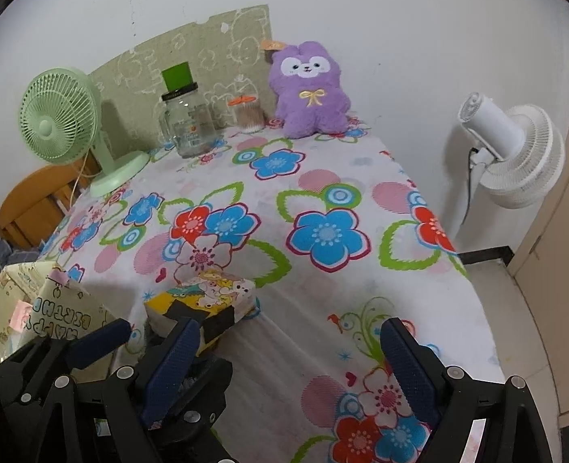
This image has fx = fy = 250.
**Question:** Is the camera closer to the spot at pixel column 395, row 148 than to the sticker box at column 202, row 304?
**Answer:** No

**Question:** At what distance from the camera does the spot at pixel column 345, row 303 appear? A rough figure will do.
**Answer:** Approximately 18 cm

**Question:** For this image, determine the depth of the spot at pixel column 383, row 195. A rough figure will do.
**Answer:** Approximately 27 cm

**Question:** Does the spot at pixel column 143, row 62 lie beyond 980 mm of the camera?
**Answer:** No

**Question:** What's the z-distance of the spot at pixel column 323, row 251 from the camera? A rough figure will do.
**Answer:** Approximately 23 cm

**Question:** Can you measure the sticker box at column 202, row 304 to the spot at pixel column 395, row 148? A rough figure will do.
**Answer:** Approximately 62 cm

